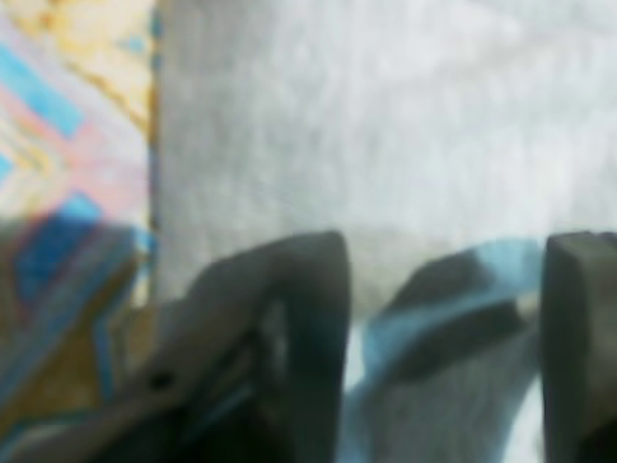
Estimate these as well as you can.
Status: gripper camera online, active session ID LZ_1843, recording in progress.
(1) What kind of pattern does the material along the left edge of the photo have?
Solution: It has a colorful geometric pattern with bands and angular shapes in blue, pink, yellow and white.
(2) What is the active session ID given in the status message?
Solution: LZ_1843
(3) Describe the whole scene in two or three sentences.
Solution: A blurry close-up shows a plain grey fabric-like surface beside a brightly patterned material on the left. Dark gripper fingers reach in from the bottom of the view, and shadows fall across the lower part of the scene.
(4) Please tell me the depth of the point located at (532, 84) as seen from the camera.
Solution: 13.7cm.
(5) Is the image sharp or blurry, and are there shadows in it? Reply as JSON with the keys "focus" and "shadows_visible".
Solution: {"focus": "blurry", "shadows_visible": true}
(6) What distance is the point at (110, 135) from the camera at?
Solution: 14.1cm.
